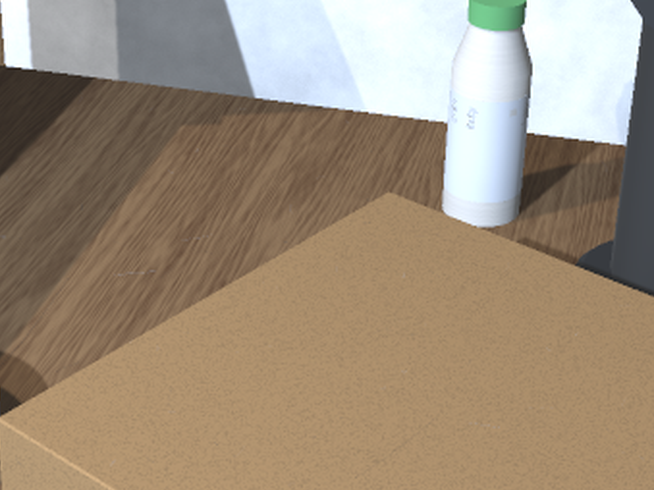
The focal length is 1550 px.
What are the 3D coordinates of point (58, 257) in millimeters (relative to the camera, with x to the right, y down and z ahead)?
(-142, 7, 816)

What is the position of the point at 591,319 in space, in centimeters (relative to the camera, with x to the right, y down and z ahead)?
(10.2, 2.9, 60.7)

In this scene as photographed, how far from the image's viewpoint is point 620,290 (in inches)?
24.65

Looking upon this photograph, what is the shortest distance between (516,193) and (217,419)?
1.163 ft

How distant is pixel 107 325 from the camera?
0.761 metres

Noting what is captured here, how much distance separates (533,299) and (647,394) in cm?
7.0

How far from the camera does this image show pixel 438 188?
895 millimetres

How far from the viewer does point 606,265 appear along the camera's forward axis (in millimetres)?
756

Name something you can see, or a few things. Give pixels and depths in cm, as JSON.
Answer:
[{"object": "box", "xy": [425, 462], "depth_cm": 52.7}, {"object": "bottle", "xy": [489, 110], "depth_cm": 82.2}]

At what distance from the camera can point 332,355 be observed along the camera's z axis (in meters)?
0.580

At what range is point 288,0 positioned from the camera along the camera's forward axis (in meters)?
1.230

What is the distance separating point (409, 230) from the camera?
0.663 metres

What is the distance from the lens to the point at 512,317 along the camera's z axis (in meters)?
0.607
